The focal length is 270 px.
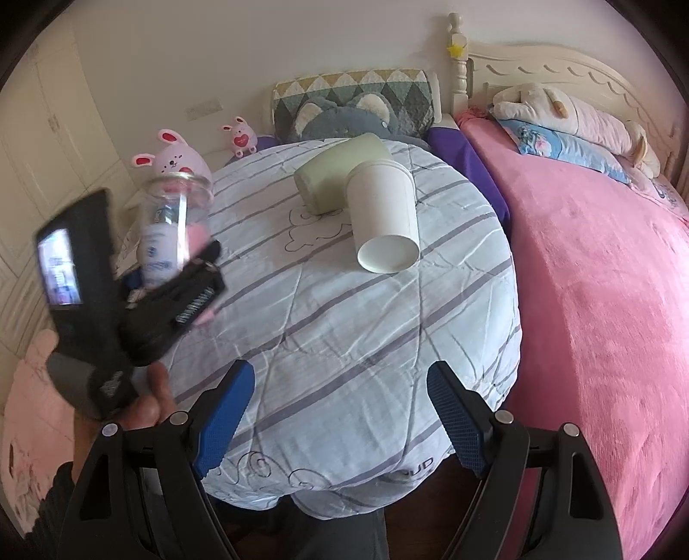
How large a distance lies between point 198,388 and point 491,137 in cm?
109.2

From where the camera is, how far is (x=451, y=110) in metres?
0.908

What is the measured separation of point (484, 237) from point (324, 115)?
0.850 m

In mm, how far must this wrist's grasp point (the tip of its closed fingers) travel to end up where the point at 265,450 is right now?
93

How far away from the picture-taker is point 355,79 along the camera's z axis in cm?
82.1

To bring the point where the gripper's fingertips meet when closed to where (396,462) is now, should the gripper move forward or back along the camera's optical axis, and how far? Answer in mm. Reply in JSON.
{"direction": "forward", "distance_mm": 22}

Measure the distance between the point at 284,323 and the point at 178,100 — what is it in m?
1.653

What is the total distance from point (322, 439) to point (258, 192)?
13.68 inches

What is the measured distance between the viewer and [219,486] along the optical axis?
0.550 ft

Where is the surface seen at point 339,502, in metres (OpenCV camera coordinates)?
(0.000, 0.228, 0.229)

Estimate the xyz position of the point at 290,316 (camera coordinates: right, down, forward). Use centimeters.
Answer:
(-4.1, 1.7, 22.2)

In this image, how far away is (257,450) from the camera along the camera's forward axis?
0.159 m

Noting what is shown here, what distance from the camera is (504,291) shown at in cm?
21.2

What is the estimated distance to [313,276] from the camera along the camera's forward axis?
0.246 m

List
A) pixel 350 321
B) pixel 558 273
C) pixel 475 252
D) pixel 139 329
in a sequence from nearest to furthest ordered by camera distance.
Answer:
pixel 139 329 < pixel 350 321 < pixel 475 252 < pixel 558 273

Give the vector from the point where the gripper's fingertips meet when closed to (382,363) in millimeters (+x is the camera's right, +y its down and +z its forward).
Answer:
(29, 12, 54)

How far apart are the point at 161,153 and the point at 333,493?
0.545 metres

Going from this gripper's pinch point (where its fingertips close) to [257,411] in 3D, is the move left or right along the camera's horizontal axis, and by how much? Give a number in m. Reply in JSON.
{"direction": "left", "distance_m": 0.061}

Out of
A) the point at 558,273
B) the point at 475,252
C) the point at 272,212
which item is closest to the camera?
the point at 475,252

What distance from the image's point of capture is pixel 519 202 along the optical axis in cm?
50.9

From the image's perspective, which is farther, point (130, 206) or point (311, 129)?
point (130, 206)

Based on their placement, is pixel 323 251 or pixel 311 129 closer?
pixel 323 251

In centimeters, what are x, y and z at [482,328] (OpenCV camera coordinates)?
(11.5, 2.7, 19.2)

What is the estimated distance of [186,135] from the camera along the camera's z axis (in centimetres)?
121.2

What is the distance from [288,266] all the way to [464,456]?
0.745 ft

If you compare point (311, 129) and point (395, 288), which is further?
point (311, 129)

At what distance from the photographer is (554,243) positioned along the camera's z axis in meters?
0.417
